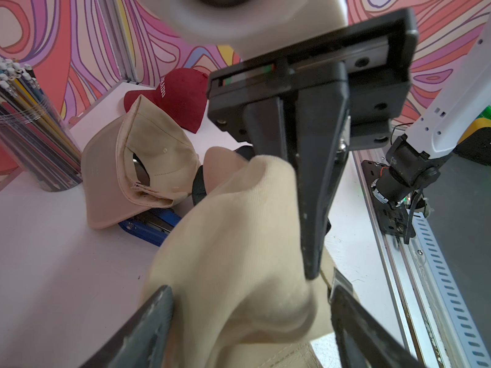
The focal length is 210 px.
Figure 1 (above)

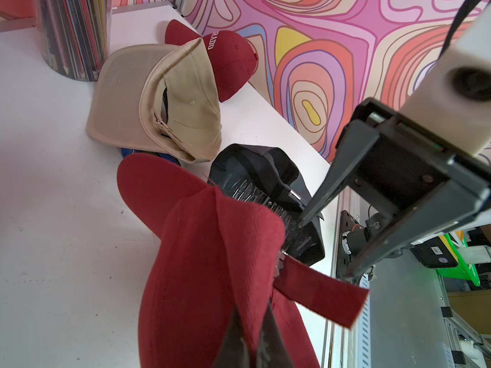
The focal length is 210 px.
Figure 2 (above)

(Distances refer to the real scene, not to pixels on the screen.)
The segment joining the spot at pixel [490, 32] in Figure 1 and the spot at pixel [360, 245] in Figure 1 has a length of 330 millimetres.
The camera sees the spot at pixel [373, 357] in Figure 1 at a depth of 63 millimetres.
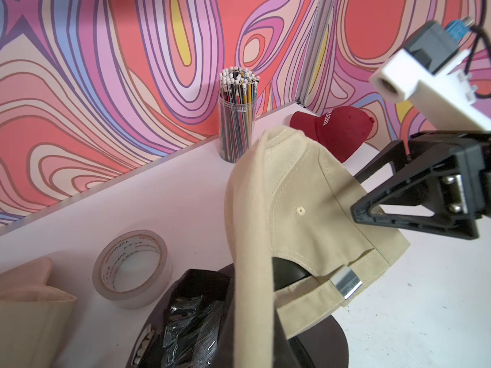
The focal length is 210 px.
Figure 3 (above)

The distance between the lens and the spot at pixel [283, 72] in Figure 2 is 634 millimetres.
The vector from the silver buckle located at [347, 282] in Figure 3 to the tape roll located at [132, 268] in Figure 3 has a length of 322 millimetres.
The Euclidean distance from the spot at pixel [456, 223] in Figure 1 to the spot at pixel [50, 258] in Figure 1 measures 771 millimetres.
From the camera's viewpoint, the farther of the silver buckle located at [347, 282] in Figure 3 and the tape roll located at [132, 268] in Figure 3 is the tape roll.
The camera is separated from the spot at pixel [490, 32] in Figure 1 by 245 millimetres.
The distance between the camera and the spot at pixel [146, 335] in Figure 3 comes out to 211 millimetres.
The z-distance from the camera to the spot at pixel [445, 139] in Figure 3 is 157 millimetres.
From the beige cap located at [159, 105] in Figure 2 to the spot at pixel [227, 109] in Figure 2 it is 211 millimetres.
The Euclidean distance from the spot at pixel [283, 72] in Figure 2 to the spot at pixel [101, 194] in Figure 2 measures 579 millimetres.
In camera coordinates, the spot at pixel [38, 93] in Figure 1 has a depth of 297 millimetres.
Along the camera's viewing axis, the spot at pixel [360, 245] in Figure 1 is 390 millimetres out.
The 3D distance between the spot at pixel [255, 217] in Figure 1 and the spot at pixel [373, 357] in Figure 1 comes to 55 millimetres.
